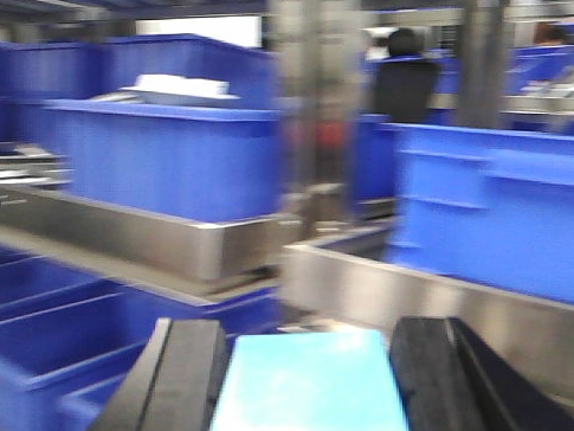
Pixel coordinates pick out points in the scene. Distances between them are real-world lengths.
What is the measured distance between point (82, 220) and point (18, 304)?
0.823 meters

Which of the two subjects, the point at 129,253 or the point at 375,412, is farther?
the point at 129,253

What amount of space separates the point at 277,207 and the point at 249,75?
0.676m

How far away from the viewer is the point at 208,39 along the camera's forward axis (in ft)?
4.242

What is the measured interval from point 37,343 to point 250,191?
95.0 centimetres

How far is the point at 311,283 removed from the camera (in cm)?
66.6

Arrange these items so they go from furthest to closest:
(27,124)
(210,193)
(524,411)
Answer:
(27,124)
(210,193)
(524,411)

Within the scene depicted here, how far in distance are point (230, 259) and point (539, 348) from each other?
382 mm

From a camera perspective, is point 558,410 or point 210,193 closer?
point 558,410

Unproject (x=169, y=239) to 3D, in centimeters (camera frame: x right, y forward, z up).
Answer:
(-15.2, 76.9, -3.1)

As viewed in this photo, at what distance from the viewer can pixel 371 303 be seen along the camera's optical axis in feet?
2.056

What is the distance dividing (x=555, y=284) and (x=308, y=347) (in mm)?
512

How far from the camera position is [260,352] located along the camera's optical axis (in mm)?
110

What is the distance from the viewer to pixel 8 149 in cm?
163.1

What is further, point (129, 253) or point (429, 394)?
point (129, 253)

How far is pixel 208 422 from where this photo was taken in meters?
0.092

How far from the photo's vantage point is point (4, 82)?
1.737m

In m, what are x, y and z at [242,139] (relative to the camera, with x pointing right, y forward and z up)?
(-0.059, 0.778, 0.101)

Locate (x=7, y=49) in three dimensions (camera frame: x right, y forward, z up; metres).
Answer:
(-0.784, 1.685, 0.469)

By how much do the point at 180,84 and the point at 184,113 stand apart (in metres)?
0.078

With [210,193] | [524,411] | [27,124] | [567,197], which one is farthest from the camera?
[27,124]

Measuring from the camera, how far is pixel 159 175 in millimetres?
827

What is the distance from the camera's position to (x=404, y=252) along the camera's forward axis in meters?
0.663
